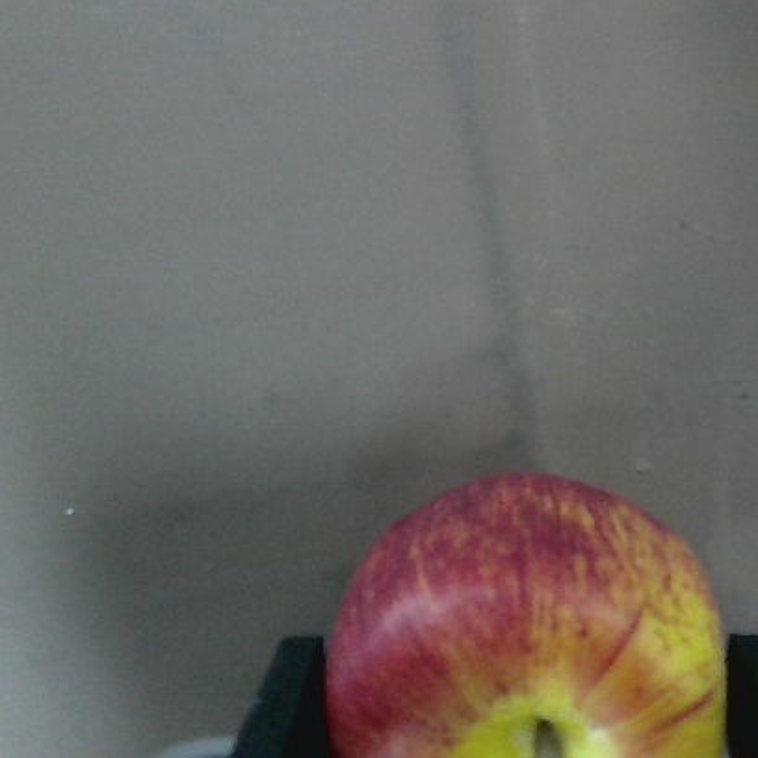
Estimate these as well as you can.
### How much up-down offset separates the apple from the TCP's approach line in the tool frame? Give it in mm. Format: JSON Count up as positive.
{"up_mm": 19}

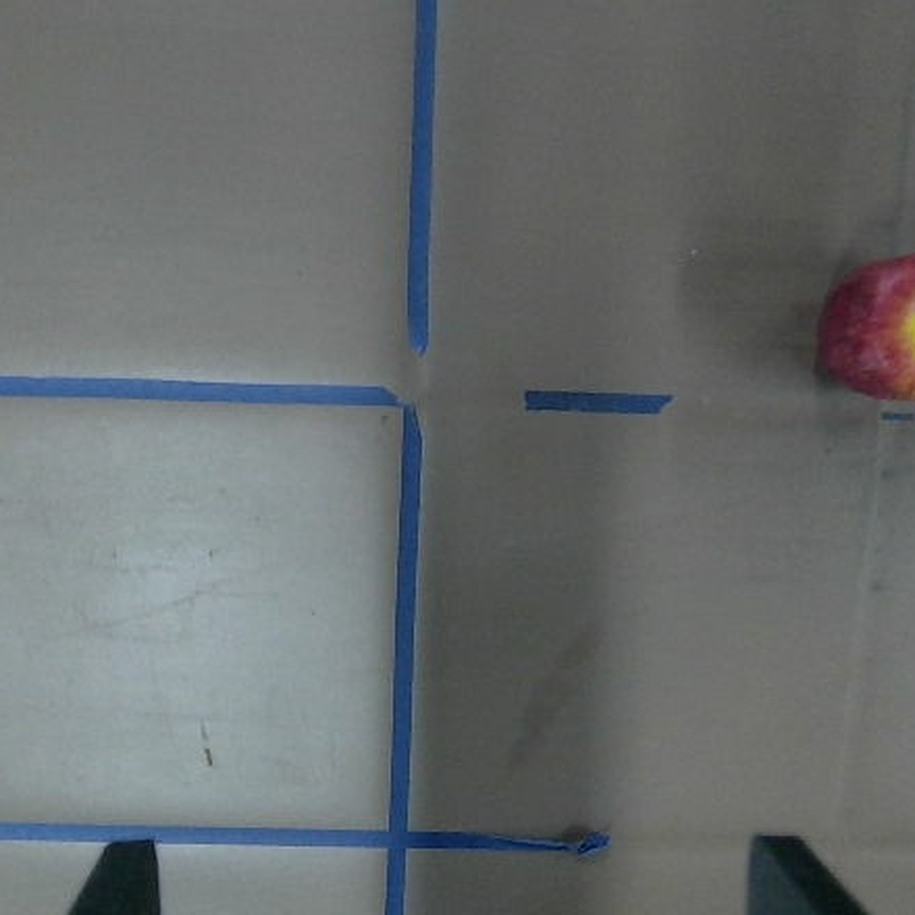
### How much up-down offset separates the apple from the TCP's approach line in the tool frame? Give it in mm. Format: JSON Use signs: + is up.
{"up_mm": 108}

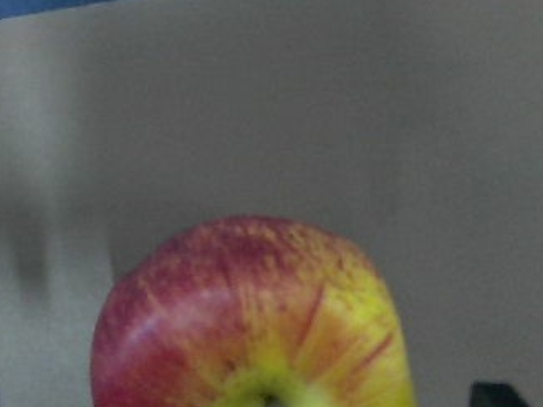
### How much up-down offset separates the apple from the TCP's approach line in the tool frame? Give it in mm. Format: JSON Positive means up.
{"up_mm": 9}

